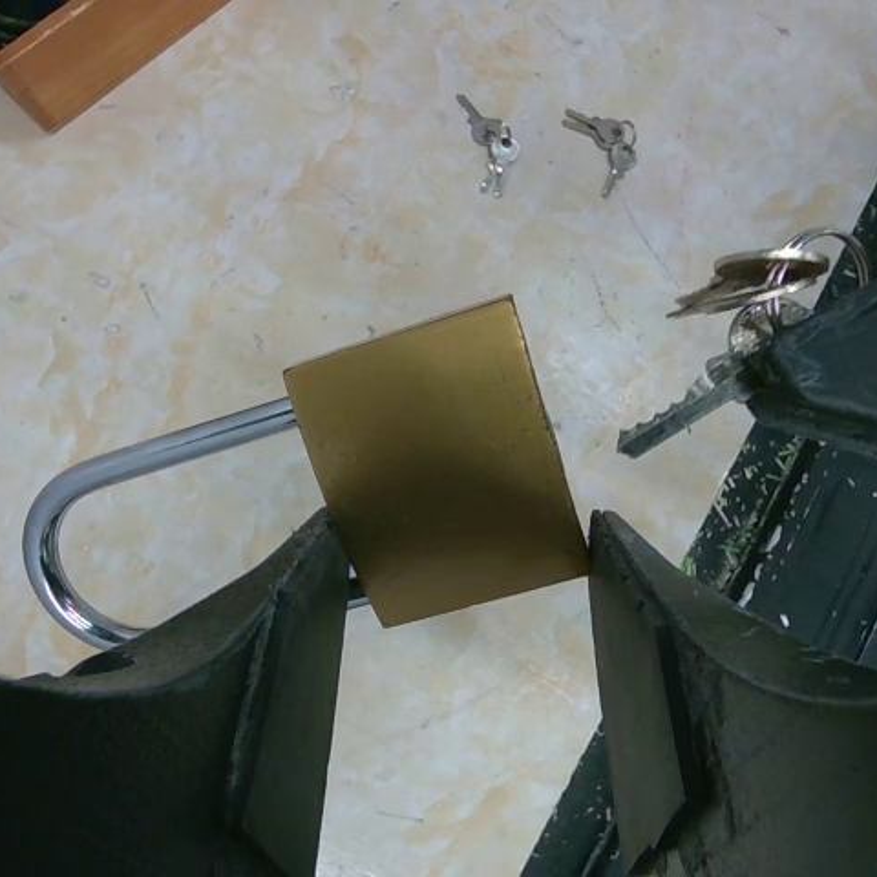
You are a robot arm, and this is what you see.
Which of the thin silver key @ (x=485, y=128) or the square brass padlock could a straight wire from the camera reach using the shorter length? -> The square brass padlock.
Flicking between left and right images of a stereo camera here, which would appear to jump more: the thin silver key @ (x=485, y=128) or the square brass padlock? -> The square brass padlock.
